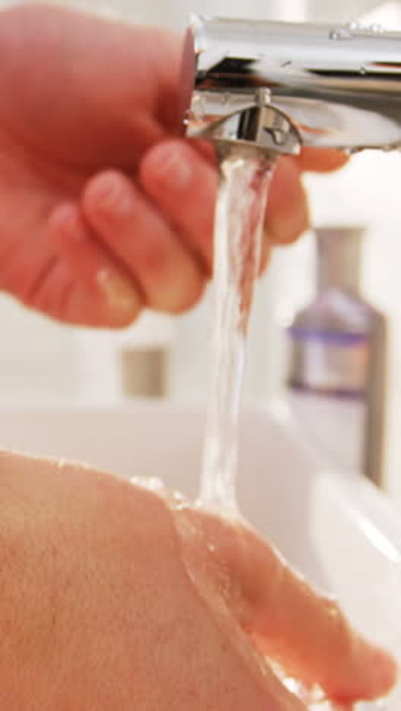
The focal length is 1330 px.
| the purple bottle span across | 6.4 cm |
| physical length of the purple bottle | 16.5 cm |
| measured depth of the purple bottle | 89.0 cm |
